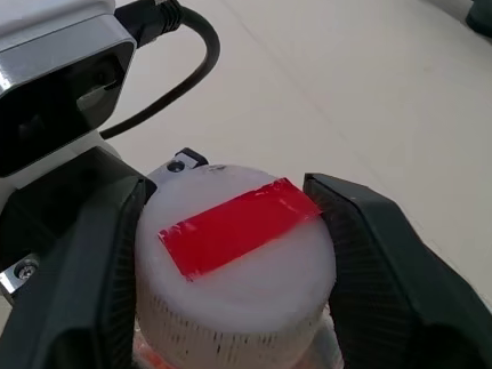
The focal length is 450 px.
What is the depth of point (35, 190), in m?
0.142
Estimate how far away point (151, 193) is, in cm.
9.9
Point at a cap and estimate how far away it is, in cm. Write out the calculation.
Position in the image: (233, 266)
Edges: (136, 275), (335, 275)
Size in the image = 335 - 136 = 199 px
Physical size ≈ 3.6 cm
Depth = focal length × physical size / size in the image = 450 × 3.6 / 199 = 8.1 cm
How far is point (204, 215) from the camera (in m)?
0.085
